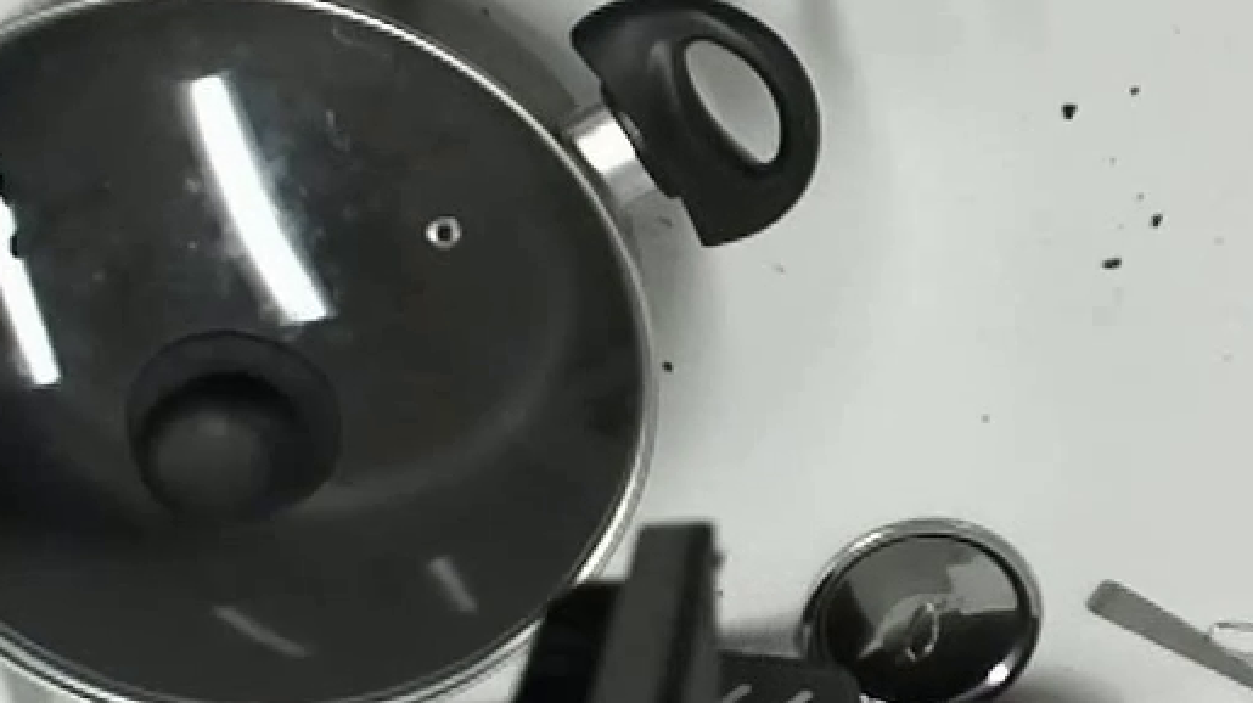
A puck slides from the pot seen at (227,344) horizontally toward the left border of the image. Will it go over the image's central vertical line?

No

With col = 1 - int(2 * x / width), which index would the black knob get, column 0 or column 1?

Column 1

